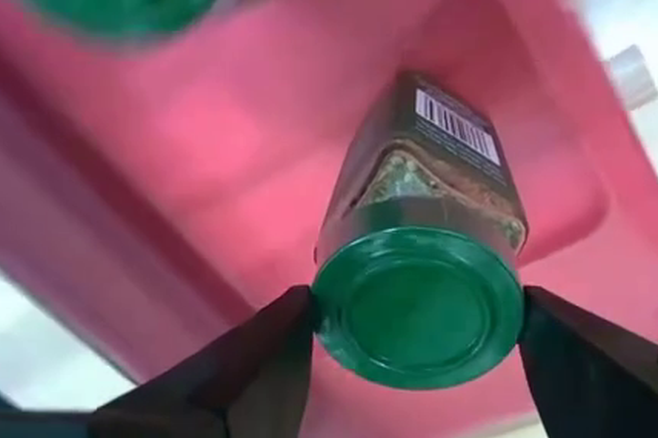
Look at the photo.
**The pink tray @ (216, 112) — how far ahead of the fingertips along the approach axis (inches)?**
4.1 in.

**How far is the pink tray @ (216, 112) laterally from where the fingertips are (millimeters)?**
Left: 72 mm.

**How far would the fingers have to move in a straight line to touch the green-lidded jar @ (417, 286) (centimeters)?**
1.3 cm.

